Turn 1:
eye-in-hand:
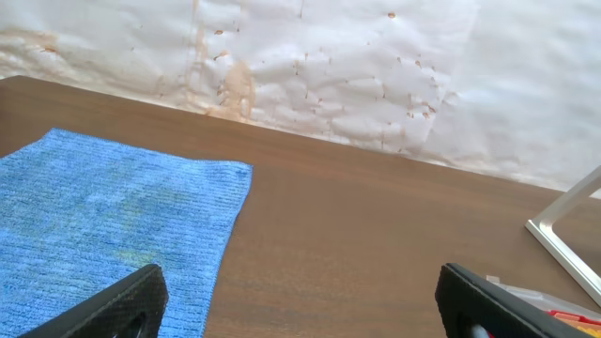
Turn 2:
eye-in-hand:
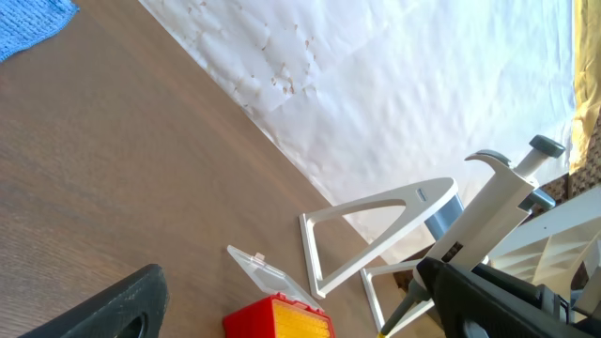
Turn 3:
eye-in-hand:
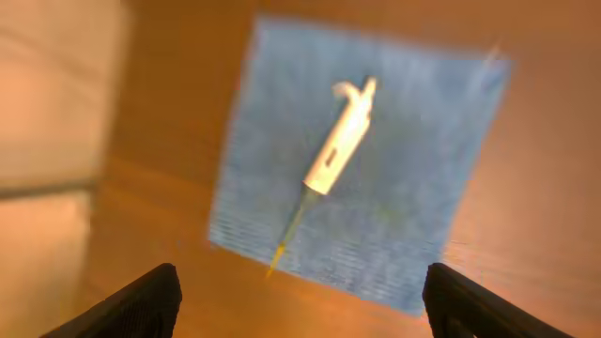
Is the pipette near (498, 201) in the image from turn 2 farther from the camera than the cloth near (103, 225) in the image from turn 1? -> Nope
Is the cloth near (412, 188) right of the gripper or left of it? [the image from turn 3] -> Right
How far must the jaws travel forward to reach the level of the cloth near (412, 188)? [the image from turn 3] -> Approx. 0.201 metres
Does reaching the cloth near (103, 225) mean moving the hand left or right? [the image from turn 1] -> Left
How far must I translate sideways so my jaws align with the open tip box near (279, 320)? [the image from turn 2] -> Left 0.022 metres
